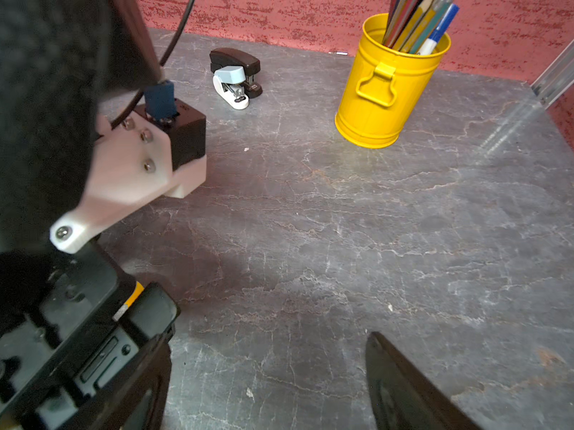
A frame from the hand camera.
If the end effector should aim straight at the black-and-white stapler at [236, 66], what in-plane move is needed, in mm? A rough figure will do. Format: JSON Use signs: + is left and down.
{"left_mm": 43, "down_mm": -105}
